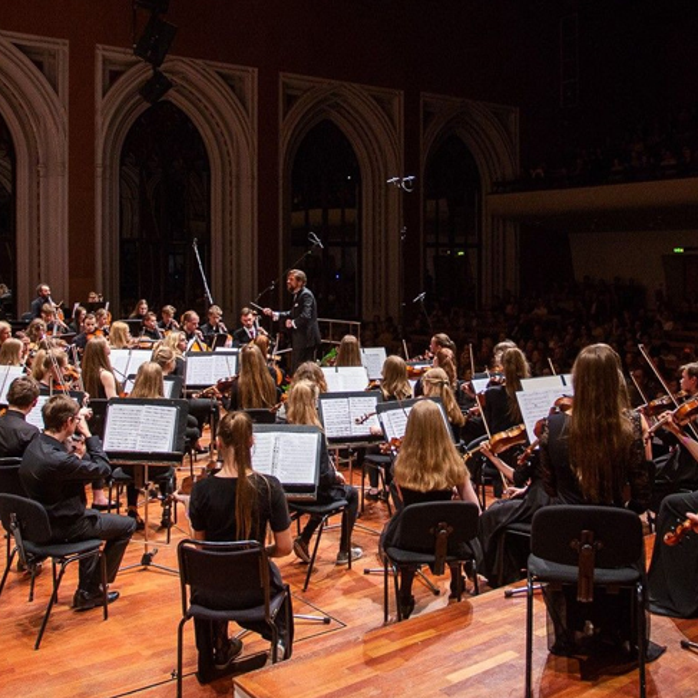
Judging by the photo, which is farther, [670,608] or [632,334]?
[632,334]

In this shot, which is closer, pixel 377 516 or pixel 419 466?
pixel 419 466

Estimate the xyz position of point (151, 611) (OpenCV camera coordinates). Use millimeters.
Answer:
(-1230, 1618, 5600)

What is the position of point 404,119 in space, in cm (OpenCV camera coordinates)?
(123, -503, 1924)

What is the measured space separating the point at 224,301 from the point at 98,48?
5245 millimetres

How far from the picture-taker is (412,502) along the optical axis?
5.39 metres

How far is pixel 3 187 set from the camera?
1511cm

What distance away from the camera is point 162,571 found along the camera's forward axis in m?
6.33

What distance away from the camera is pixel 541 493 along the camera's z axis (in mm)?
5099

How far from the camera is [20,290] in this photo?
14.9 meters

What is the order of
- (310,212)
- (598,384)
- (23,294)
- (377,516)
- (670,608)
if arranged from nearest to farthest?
(598,384), (670,608), (377,516), (23,294), (310,212)

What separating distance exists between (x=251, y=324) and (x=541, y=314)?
25.1ft

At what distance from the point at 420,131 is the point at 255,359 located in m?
13.0

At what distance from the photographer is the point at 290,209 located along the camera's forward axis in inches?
710

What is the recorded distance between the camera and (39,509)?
4949mm

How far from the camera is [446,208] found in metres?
21.2

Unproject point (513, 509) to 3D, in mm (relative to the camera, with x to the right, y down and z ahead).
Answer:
(980, 952, 5501)

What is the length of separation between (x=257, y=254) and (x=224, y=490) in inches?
511

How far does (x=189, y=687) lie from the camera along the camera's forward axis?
462 centimetres

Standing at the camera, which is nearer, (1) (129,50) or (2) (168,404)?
(2) (168,404)

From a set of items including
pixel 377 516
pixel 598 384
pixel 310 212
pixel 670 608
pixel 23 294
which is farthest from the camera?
pixel 310 212

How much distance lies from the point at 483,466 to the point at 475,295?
561 inches

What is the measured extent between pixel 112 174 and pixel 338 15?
610cm
